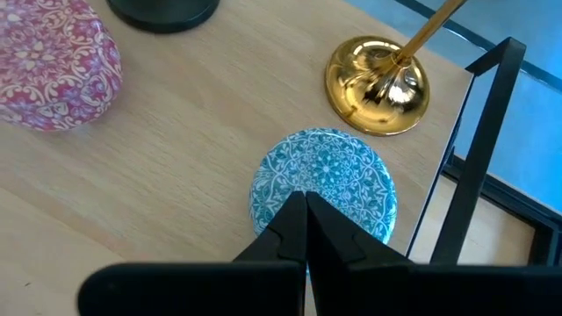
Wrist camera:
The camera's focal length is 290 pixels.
**Q: distance between the blue patterned tin near (352, 171) and the red patterned tin near (48, 61) (m)?**
0.134

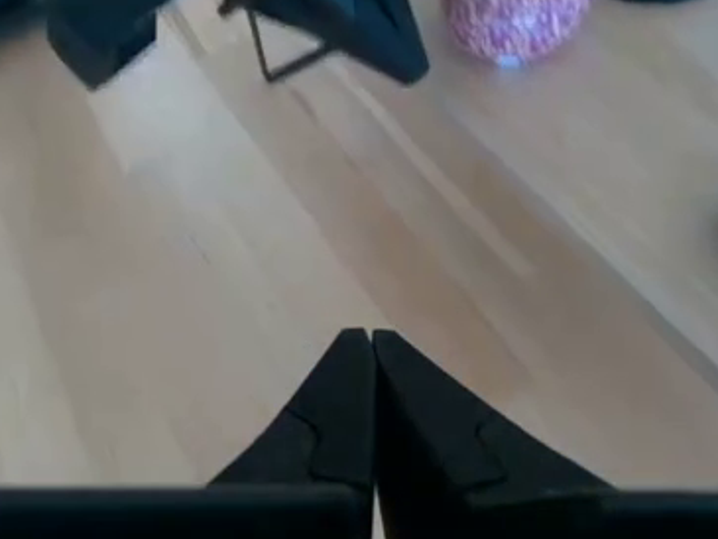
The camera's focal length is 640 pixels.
**Q: distance between the spot at pixel (179, 8) and the spot at pixel (254, 61) (m)?**
0.110

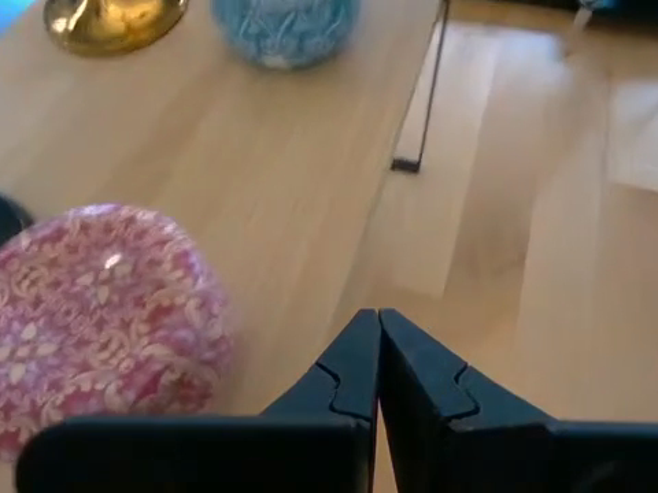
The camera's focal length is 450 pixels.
**Q: distance between the pink patterned puck near (82, 329) and the spot at pixel (461, 66) (m)?**
0.380

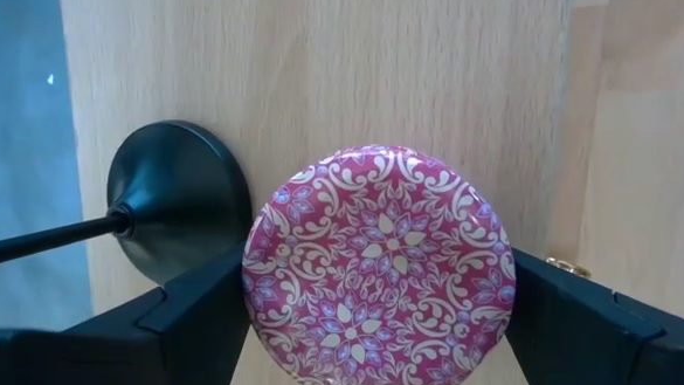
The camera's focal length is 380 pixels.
**Q: distance between the spot at pixel (336, 91) and the pink patterned disc near (377, 269) (m)?**
0.071

